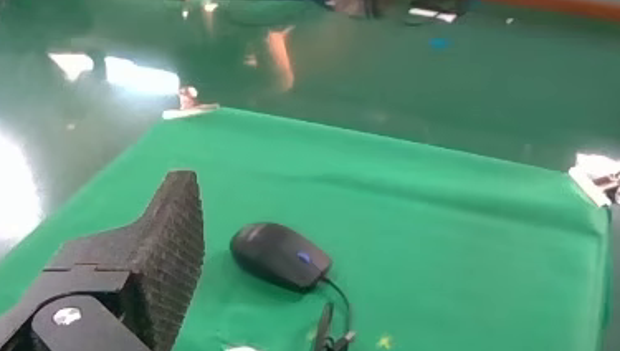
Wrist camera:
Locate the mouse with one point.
(281, 254)

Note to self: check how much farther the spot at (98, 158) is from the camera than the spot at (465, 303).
By about 1690 mm.

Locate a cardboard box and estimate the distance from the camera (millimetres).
I don't see the cardboard box anywhere in the frame.

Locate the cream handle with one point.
I don't see any cream handle in this image.

